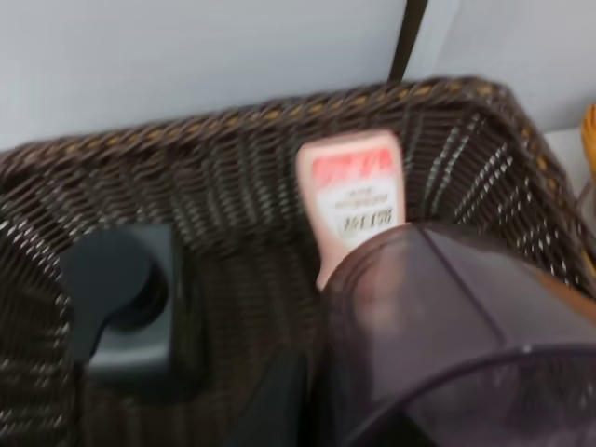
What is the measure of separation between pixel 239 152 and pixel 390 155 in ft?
0.271

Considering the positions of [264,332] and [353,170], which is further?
[264,332]

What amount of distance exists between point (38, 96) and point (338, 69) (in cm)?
17.1

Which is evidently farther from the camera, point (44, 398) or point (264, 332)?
point (264, 332)

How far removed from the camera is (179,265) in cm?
25.5

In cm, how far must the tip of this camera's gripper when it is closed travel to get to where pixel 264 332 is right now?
21.9

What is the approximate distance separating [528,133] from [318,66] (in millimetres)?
125

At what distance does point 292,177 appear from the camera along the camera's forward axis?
334mm

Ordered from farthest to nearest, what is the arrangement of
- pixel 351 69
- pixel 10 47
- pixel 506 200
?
pixel 351 69 > pixel 506 200 > pixel 10 47

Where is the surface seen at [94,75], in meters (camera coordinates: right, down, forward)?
(-0.112, -0.082, 0.307)

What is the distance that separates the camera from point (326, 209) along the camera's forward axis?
0.296 m

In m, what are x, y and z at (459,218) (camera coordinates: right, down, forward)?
(0.098, -0.006, 0.354)

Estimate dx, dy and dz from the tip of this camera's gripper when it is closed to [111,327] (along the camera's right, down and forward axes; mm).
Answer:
(-81, 10, 105)

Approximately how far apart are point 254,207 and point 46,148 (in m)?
0.118

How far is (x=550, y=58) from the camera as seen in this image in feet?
1.179

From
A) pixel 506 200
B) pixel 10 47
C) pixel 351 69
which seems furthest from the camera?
pixel 351 69

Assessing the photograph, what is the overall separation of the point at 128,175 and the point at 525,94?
26.4cm

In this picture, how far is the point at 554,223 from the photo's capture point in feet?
0.917

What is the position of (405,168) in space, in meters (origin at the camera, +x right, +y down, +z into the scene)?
(0.062, -0.036, 0.345)

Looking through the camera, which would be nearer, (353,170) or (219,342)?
(353,170)

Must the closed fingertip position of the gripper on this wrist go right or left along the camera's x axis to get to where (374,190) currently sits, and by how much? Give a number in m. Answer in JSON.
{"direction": "right", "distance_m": 0.034}

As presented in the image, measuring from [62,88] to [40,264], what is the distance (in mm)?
99

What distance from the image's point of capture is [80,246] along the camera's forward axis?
0.219m

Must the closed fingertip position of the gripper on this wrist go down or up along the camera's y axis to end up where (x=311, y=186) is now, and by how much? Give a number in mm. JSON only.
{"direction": "up", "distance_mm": 51}

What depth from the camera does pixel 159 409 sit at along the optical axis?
1.040 ft

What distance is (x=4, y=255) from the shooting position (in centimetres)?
29.9

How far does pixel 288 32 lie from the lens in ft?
1.017
